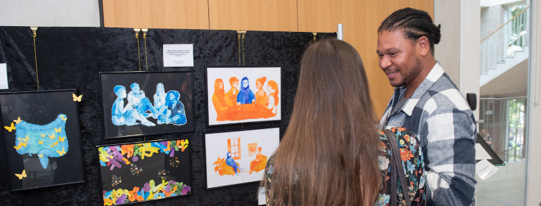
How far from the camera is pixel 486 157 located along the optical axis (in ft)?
5.52

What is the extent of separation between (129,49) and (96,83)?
0.24m

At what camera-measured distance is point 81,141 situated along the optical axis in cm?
146

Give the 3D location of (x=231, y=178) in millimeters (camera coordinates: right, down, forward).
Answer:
(-239, 460, 1737)

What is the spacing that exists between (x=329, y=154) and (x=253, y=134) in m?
1.05

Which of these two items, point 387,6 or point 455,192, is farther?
point 387,6

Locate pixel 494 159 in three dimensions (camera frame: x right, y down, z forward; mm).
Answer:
(1309, 329, 1660)

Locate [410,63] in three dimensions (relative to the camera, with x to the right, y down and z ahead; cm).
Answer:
(60, -17, 121)

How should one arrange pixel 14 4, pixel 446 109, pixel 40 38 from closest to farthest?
pixel 446 109 < pixel 40 38 < pixel 14 4

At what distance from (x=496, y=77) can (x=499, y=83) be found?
0.10 meters

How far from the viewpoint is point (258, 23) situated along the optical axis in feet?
6.84

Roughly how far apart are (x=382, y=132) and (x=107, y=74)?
135 cm

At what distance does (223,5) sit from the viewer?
197 cm

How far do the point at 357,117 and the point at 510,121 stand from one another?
2936 mm

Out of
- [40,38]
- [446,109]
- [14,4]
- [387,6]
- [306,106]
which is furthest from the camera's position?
[387,6]

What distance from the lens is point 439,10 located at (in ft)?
9.08

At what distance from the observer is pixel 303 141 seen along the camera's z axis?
30.9 inches

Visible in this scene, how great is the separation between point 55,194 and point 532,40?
12.6 ft

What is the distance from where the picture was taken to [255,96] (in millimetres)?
1759

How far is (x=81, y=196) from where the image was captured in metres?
1.48

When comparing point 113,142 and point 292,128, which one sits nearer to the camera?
point 292,128

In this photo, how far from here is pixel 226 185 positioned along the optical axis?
1.73m

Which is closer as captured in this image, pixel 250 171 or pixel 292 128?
pixel 292 128
